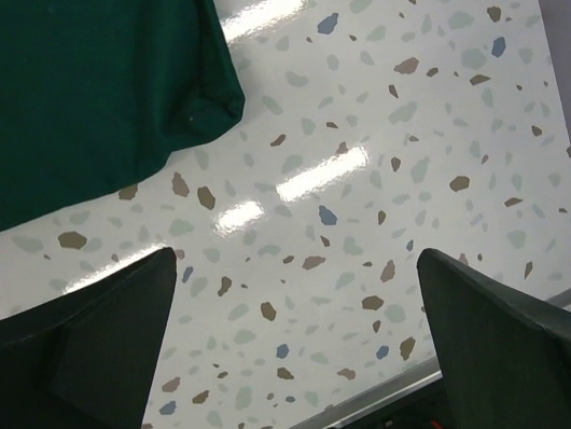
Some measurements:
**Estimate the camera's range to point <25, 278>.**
35.0 cm.

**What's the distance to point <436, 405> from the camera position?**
43.8 cm.

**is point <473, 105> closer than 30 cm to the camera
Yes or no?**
No.

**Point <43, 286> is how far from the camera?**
35.4 cm.

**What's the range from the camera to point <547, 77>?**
35.5 cm.

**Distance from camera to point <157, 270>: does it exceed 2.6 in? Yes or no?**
Yes.

